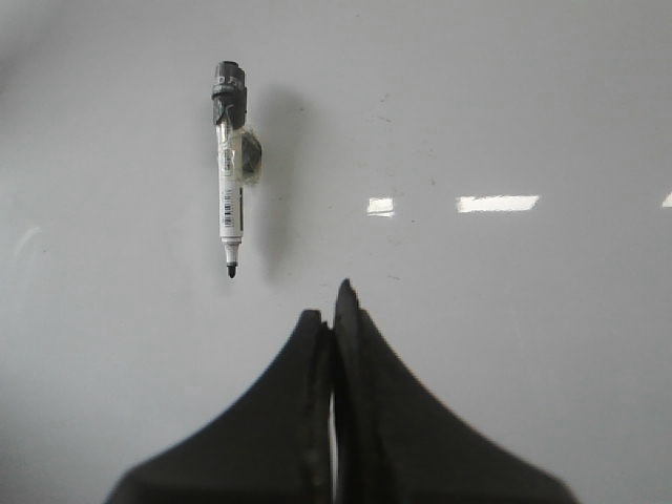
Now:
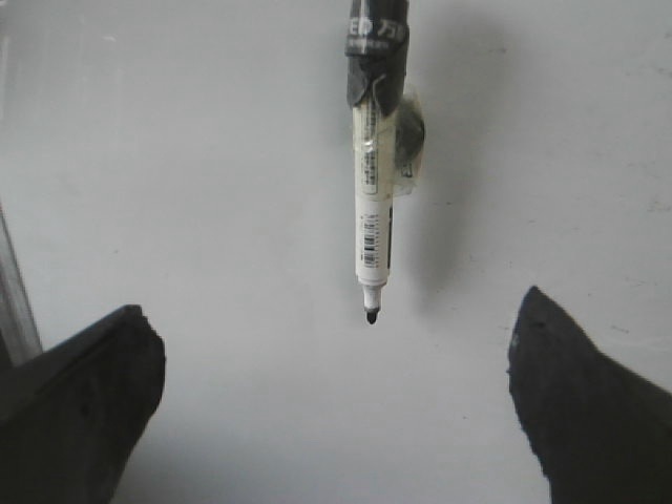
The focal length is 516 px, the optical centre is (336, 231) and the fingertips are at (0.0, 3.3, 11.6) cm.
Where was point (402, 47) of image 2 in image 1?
[242, 93]
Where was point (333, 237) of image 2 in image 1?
[206, 227]
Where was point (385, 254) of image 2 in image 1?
[238, 219]
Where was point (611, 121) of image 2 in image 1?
[363, 146]
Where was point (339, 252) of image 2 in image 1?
[210, 237]
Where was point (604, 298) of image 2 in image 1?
[380, 256]
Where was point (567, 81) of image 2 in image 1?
[338, 125]
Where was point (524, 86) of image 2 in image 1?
[316, 128]
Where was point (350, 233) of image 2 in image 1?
[216, 222]
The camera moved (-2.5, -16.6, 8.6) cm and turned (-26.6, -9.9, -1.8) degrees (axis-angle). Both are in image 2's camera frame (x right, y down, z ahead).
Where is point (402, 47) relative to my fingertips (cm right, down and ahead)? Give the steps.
Same point in image 1: (242, 93)
Lens distortion: small
Corrected for the turn = (242, 93) rotated by (26.6, 9.9, 1.8) degrees = (330, -223)
Shift in y = -223 - 47 = -270 px
Pixels from centre = -223 - 231 = -454 px
Depth = (focal length * move down - pixels from centre * move ahead) / shift = (516 * (-16.6) - (-454) * 8.6) / (-270) = (-8565.6 - (-3904.4)) / (-270) = -4661.2 / (-270) = 17.3 cm
Right of the camera = (x - centre x) * depth / focal length = (402 - 336) * 17.3 / 516 = 2.2 cm
Down from the camera = (y - centre y) * depth / focal length = (47 - 231) * 17.3 / 516 = -6.2 cm
Offset = (right, down, depth) - fingertips = (2.2, -6.2, 17.3) - (0.0, 3.3, 11.6) = (2.2, -9.5, 5.7) cm
Is that point where the fingertips would close? no
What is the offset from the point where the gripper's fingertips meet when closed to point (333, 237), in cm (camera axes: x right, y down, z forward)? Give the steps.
Same point in image 1: (206, 227)
Lens distortion: small
Corrected for the turn = (206, 227) rotated by (26.6, 9.9, 1.8) degrees = (294, -32)
Shift in y = -32 - 237 = -269 px
Pixels from centre = -32 - 231 = -263 px
Depth = (focal length * move down - pixels from centre * move ahead) / shift = (516 * (-16.6) - (-263) * 8.6) / (-269) = (-8565.6 - (-2261.8)) / (-269) = -6303.8 / (-269) = 23.4 cm
Right of the camera = (x - centre x) * depth / focal length = (333 - 336) * 23.4 / 516 = -0.1 cm
Down from the camera = (y - centre y) * depth / focal length = (237 - 231) * 23.4 / 516 = 0.3 cm
Offset = (right, down, depth) - fingertips = (-0.1, 0.3, 23.4) - (0.0, 3.3, 11.6) = (-0.1, -3.0, 11.8) cm
Is that point where the fingertips would close? no
